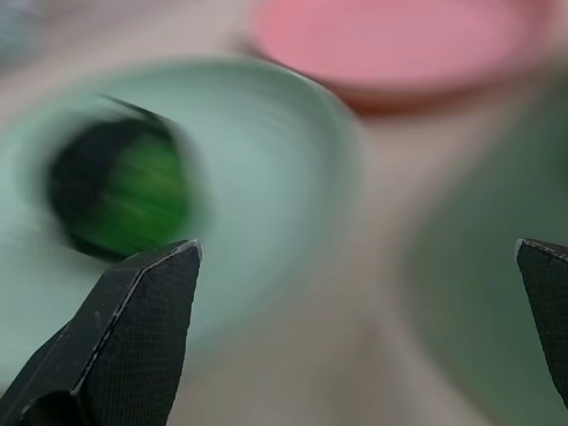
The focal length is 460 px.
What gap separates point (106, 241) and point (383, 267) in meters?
0.105

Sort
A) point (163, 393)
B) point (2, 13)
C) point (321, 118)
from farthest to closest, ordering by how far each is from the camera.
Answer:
point (2, 13)
point (321, 118)
point (163, 393)

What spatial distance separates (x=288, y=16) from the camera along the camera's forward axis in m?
0.328

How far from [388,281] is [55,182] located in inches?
4.99

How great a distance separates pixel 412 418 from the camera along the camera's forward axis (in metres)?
0.134

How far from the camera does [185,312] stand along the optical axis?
0.304 feet

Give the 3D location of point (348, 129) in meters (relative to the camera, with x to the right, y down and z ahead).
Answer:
(0.032, -0.042, 0.229)

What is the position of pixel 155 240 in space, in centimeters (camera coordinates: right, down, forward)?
(-5.1, 1.1, 18.4)

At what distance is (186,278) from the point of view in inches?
3.73

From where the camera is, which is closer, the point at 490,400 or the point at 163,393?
the point at 163,393

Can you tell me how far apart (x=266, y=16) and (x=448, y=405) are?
11.00 inches

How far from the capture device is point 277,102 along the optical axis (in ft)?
0.812

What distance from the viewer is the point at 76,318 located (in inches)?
2.69

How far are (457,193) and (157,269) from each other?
0.150 meters

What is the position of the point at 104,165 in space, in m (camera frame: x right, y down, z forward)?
(-0.065, -0.017, 0.170)

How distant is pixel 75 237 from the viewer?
0.176 m

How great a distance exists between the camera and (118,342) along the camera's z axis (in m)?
0.066

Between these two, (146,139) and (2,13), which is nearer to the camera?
(146,139)

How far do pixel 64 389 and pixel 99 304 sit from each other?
15 mm

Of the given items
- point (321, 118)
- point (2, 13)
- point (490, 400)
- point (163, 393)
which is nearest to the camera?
point (163, 393)

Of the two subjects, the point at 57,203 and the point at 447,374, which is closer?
the point at 447,374

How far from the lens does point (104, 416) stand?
2.43 inches

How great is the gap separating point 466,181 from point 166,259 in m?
0.153
